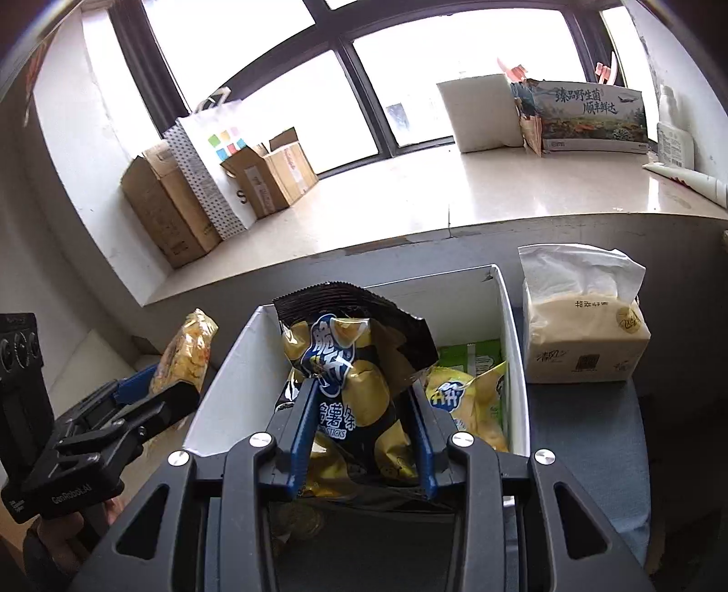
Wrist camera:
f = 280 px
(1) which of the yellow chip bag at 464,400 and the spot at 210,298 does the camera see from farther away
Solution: The spot at 210,298
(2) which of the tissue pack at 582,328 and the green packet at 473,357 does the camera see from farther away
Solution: The green packet
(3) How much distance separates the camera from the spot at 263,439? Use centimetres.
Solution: 7.9 cm
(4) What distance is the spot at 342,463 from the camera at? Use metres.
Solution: 0.102 m
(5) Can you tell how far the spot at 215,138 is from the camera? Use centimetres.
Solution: 61.2 cm
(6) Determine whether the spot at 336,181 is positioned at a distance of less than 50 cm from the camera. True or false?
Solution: False
